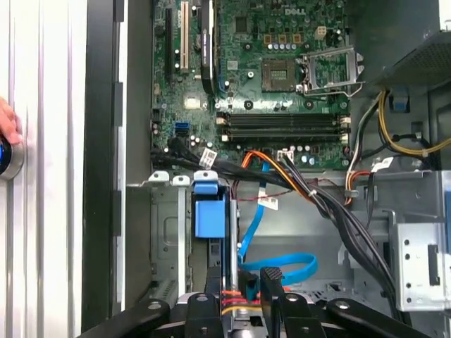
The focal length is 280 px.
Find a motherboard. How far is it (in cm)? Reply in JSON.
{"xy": [242, 66], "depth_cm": 35.1}
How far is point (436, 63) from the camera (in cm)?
26.2
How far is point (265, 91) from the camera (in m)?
0.348
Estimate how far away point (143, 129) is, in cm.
29.0
